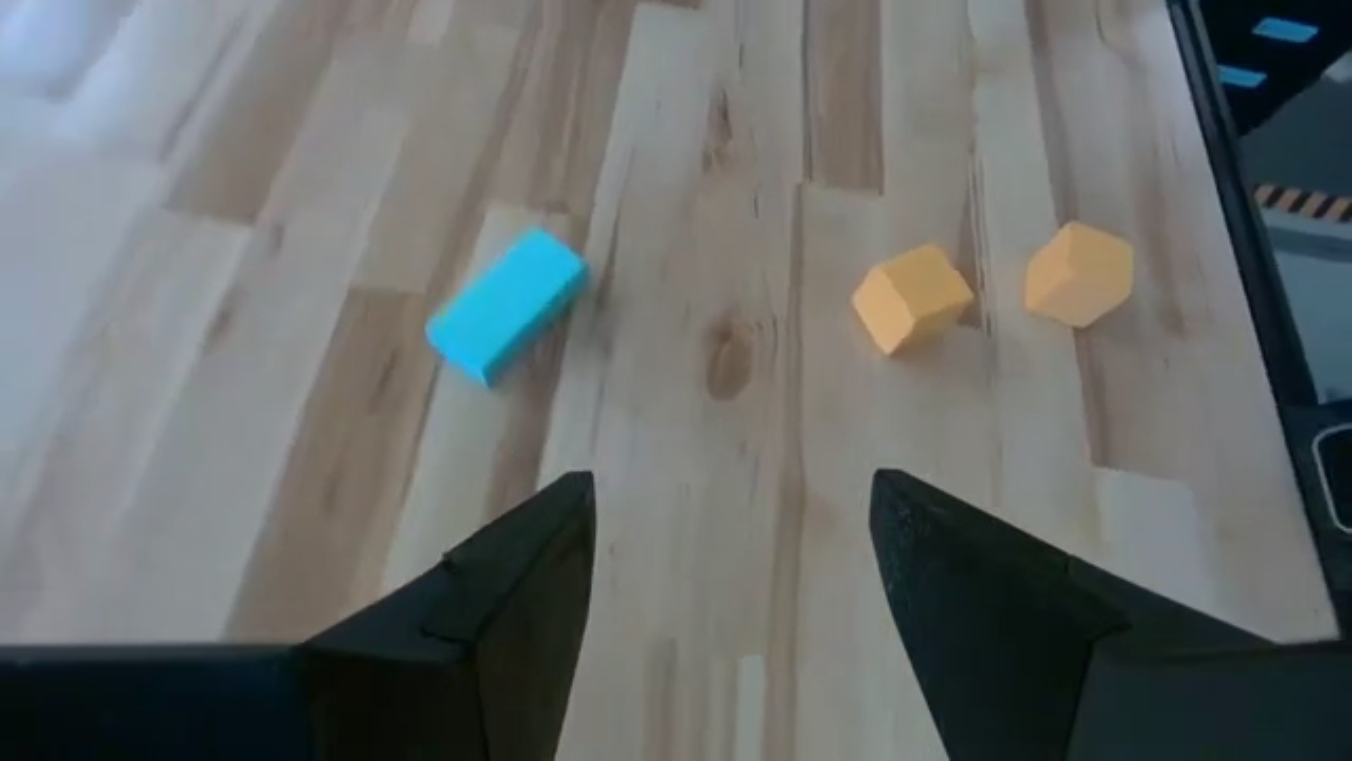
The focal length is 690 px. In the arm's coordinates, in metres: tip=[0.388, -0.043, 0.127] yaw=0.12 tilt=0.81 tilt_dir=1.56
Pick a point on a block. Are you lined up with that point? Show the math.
Block: at (503, 307)
Going straight down, the gripper lands at: (659, 618)
Gap right in the image: about -0.061 m
Gap up in the image: about 0.108 m
Image right, in the arm's axes = (cos(yaw), sin(yaw)) = (cos(0.12), sin(0.12)) = (0.993, 0.120)
Image up, in the arm's axes = (-sin(yaw), cos(yaw)) = (-0.120, 0.993)
Move = gap right * image right + gap up * image up = -0.061 * (0.993, 0.120) + 0.108 * (-0.120, 0.993) = (-0.074, 0.100) m
Target = tip + move = (0.388, -0.043) + (-0.074, 0.100) = (0.314, 0.057) m
Length of the move = sqrt((-0.074)^2 + 0.100^2) = 0.124 m
Lined up (within 0.02 m)? 0.124 >= 0.02, so no
